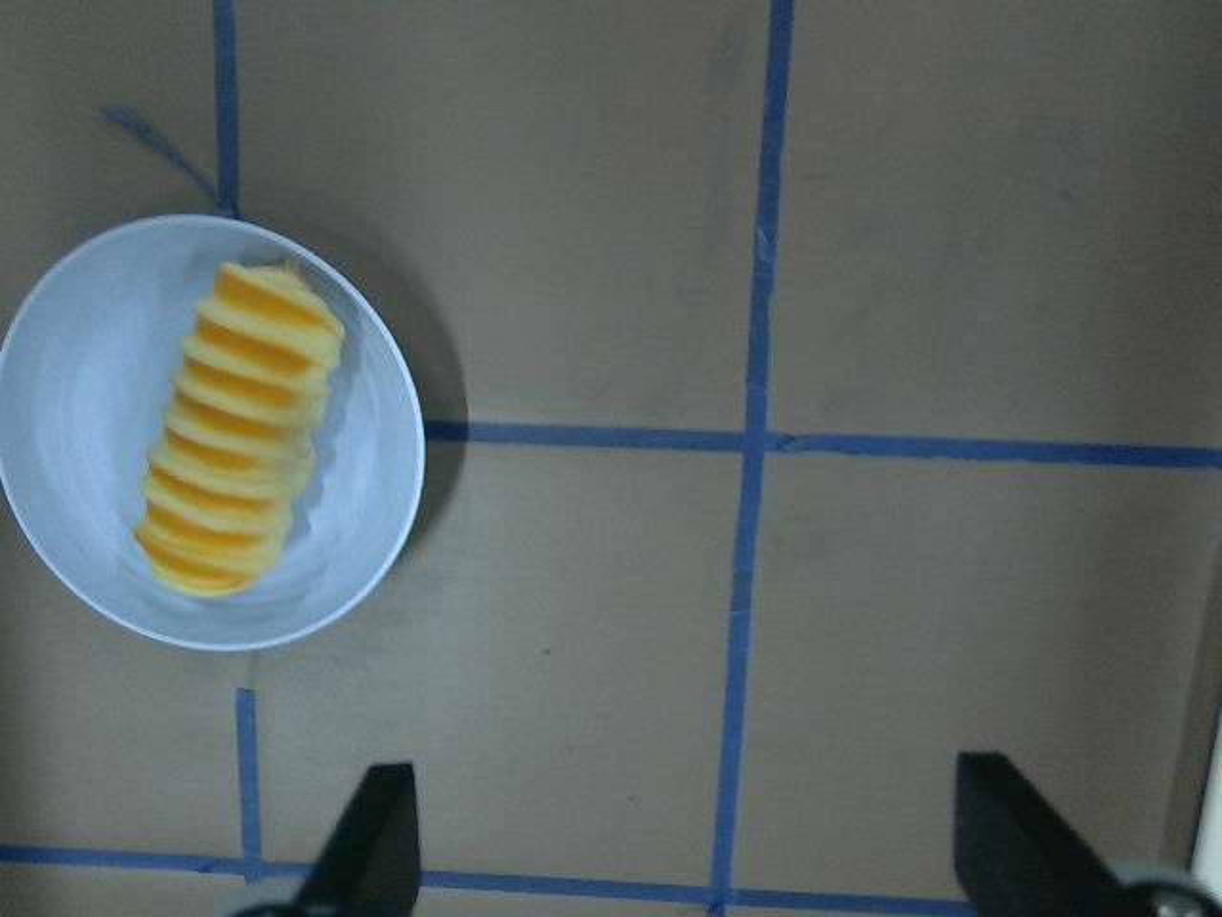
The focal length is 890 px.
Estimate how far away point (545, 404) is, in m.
0.415
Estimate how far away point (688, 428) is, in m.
0.413
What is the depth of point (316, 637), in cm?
44.3
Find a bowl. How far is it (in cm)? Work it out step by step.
Pixel: (90, 354)
Edges: (212, 218), (212, 650)
Apparent size = 650 - 218 = 432 px
Real size ≈ 19.8 cm
Depth = focal length * real size / apparent size = 890 * 19.8 / 432 = 40.8 cm
